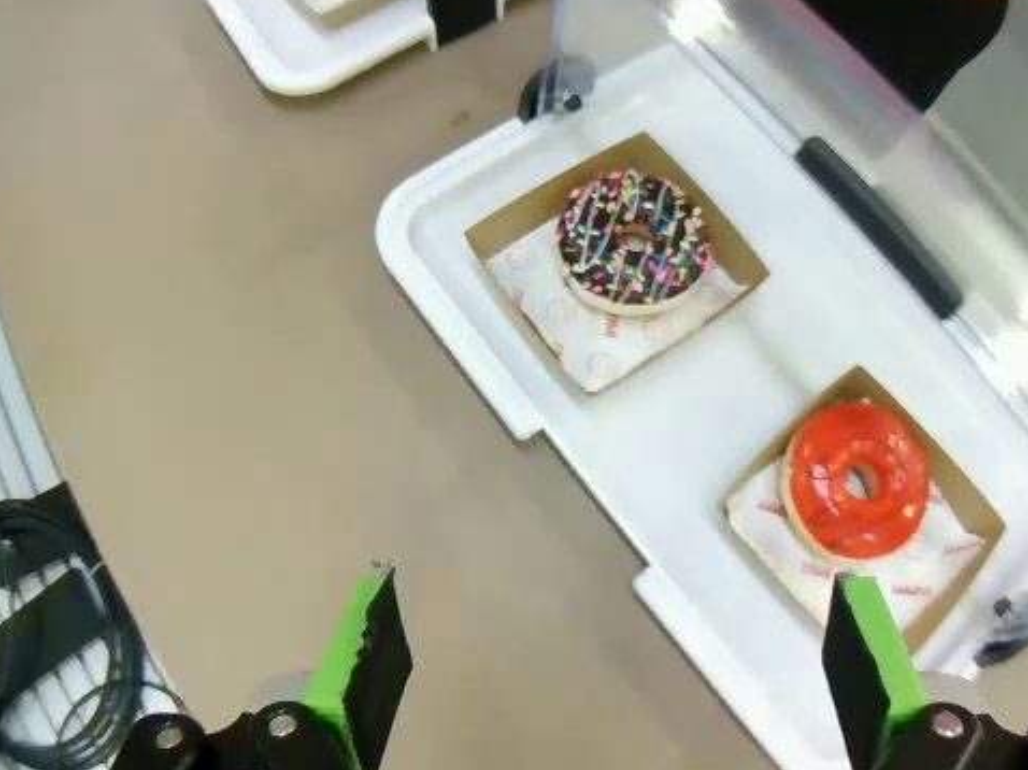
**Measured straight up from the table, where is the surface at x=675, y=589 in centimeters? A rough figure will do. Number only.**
2

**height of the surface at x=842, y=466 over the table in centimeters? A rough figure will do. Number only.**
3

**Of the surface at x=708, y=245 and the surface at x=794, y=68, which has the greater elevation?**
surface at x=794, y=68

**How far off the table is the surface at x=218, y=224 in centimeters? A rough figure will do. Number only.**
0

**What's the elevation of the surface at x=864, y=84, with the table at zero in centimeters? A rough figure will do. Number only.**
18

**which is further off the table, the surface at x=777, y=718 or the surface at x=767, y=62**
surface at x=767, y=62

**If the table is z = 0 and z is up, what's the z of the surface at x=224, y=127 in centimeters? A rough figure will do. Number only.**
0

